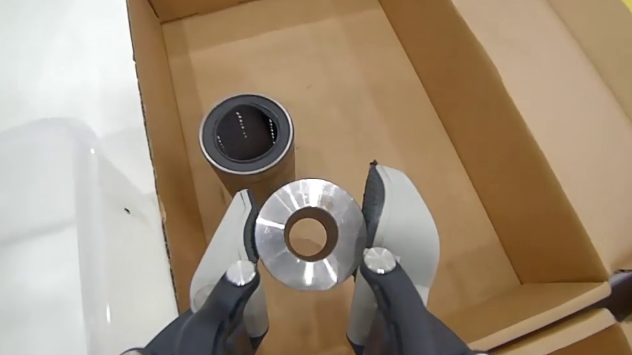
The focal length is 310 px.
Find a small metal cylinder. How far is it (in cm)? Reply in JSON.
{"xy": [245, 136], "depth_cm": 18.4}
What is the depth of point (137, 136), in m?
0.245
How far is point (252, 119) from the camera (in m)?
0.180
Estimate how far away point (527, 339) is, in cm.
14.6
